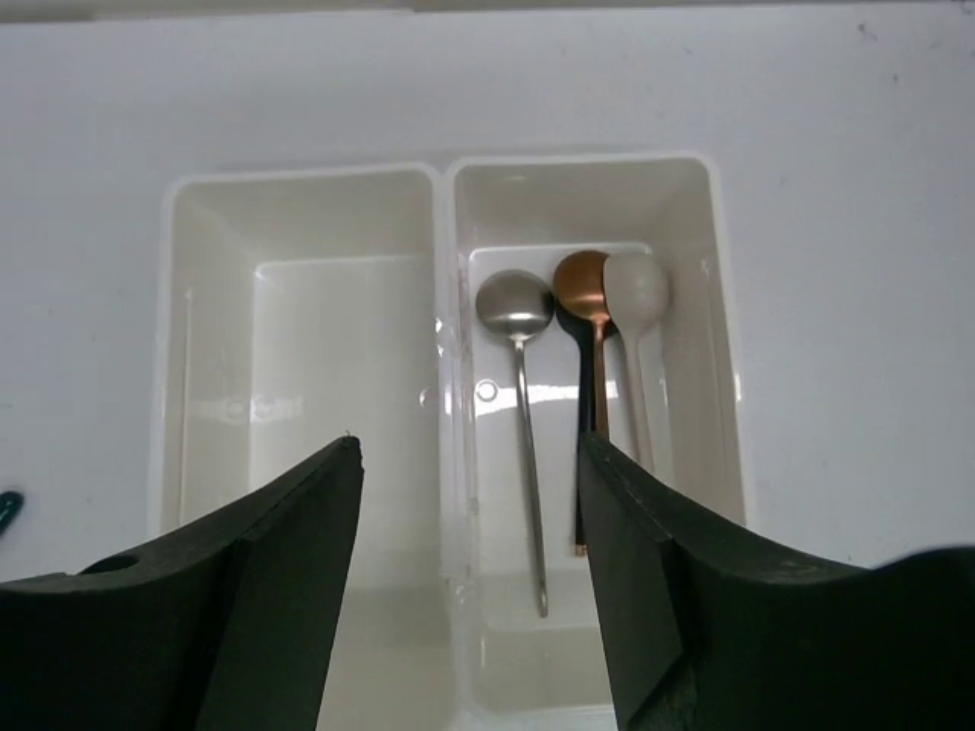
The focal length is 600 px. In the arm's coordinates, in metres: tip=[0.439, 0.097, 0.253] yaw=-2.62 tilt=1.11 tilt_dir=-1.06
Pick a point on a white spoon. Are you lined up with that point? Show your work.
White spoon: pixel (634, 280)
Where the gripper would land if lowered vertically: (476, 478)
Offset right in the image ≈ 0.092 m
Offset up in the image ≈ 0.114 m
Image right, in the arm's axes = (cos(yaw), sin(yaw)) = (cos(-2.62), sin(-2.62)) = (-0.867, -0.498)
Image up, in the arm's axes = (-sin(yaw), cos(yaw)) = (0.498, -0.867)
Move = offset right × image right + offset up × image up = 0.092 × (-0.867, -0.498) + 0.114 × (0.498, -0.867) = (-0.023, -0.145) m
Goal = tip + move = (0.439, 0.097) + (-0.023, -0.145) = (0.416, -0.048) m
Length of the move = √((-0.023)² + (-0.145)²) = 0.147 m
Lined up (within 0.02 m)? 0.147 ≥ 0.02, so no
